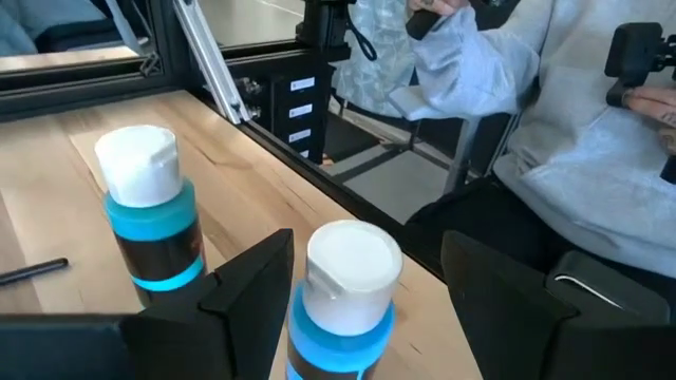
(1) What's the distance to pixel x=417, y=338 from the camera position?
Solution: I'd estimate 184 mm.
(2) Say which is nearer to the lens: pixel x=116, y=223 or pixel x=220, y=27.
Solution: Pixel x=116, y=223, by the look of it.
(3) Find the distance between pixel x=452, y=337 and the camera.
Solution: It's 187 mm away.
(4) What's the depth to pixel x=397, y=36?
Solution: Depth: 1926 mm.
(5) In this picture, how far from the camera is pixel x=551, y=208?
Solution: I'd estimate 540 mm.
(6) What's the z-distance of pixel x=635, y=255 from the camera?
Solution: It's about 456 mm away.
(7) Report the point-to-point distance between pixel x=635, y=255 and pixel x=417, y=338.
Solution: Around 449 mm, point to point.
